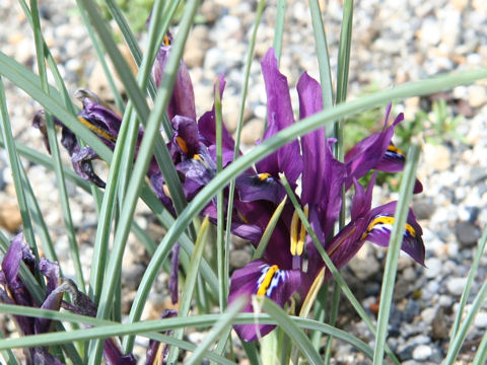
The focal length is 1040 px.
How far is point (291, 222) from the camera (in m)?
0.32
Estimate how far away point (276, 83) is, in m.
0.31
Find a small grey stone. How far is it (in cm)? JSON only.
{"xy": [439, 325], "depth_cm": 40.1}
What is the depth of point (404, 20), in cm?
57.7
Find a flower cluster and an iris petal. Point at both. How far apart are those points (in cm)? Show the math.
Flower cluster: at (266, 184), depth ≈ 31.0 cm
Iris petal: at (262, 286), depth ≈ 30.1 cm
Offset across the image ≈ 3.0 cm
Depth offset = 31.0 − 30.1 = 0.9 cm
Total distance = √(offset across the image² + depth offset²) = √(3.0² + 0.9²) = 3.1 cm
